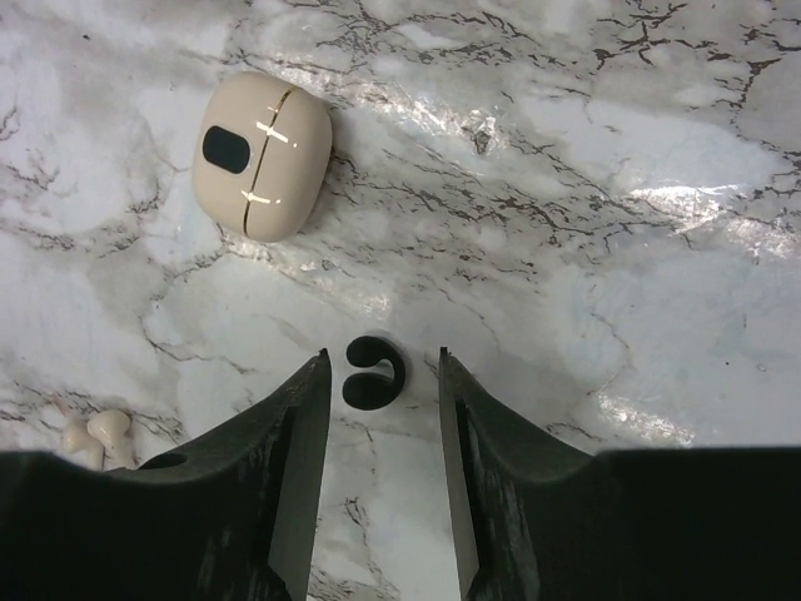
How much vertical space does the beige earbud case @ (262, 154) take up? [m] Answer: 0.024 m
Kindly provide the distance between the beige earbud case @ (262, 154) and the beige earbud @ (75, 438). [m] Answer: 0.167 m
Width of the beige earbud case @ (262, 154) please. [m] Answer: 0.042 m
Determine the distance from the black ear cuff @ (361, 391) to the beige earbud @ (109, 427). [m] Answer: 0.120 m
